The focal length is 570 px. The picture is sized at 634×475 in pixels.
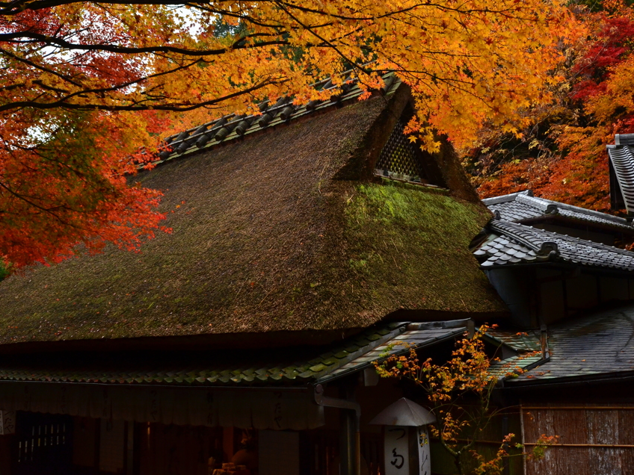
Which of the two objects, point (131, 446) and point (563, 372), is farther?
point (131, 446)

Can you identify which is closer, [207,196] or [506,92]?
[506,92]

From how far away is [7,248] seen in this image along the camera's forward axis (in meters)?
6.88

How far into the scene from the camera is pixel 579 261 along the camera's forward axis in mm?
7836

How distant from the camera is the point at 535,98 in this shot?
20.7 ft

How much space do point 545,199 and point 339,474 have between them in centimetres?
1088

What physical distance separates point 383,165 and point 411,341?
3.78 meters

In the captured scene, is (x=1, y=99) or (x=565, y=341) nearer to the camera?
(x=1, y=99)

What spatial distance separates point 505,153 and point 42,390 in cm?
1632

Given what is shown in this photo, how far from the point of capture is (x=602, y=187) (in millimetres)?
14854

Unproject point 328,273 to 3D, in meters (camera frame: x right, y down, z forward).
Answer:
(0.13, 0.40, 6.26)

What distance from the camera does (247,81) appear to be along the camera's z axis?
5.57 metres

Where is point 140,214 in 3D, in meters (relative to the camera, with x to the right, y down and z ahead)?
(-2.29, -0.30, 7.44)

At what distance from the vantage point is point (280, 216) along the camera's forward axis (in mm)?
7695

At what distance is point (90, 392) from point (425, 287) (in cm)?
478

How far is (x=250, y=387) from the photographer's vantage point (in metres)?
5.98

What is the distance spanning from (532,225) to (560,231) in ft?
2.78

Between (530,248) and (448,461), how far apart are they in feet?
10.3

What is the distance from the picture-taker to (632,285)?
9.68 metres

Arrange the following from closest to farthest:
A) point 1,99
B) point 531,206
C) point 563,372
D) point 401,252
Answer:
1. point 1,99
2. point 563,372
3. point 401,252
4. point 531,206

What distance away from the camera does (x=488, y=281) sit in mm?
8319

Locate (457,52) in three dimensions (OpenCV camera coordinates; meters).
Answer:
(1.27, -1.67, 5.11)

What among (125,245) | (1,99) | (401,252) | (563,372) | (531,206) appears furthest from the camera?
(531,206)
